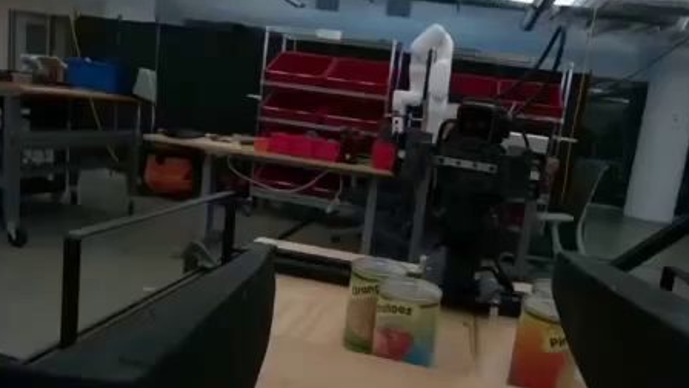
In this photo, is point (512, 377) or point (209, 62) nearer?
point (512, 377)

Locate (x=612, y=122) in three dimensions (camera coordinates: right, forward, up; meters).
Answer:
(2.680, 4.769, 0.715)

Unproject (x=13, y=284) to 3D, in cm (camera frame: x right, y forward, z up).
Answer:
(-185.4, 291.2, -50.5)

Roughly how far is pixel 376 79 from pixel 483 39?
1.966 metres

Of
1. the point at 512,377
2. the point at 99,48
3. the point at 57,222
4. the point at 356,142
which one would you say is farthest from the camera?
the point at 99,48

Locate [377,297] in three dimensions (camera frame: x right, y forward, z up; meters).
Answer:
(0.036, 0.538, -0.112)

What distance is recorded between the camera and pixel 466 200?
63.4cm

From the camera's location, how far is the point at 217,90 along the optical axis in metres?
4.305

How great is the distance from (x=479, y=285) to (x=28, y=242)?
12.267 ft

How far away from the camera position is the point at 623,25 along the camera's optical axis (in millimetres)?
4702

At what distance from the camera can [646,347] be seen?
0.074 metres

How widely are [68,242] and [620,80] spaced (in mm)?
5402

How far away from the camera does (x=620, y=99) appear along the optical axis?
15.571ft

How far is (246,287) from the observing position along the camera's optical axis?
0.088 m

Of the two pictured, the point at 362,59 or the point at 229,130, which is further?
the point at 229,130

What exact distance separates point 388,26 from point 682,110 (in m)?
3.020

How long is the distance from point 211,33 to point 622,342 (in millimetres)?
4642

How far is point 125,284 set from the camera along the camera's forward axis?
3.009 m

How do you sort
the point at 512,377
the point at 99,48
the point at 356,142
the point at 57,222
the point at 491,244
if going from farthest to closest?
the point at 99,48 > the point at 57,222 > the point at 356,142 > the point at 491,244 > the point at 512,377

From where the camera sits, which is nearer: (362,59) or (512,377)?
(512,377)

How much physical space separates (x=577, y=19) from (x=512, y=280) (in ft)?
15.842

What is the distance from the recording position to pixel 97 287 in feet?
9.644

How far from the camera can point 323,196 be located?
11.952ft
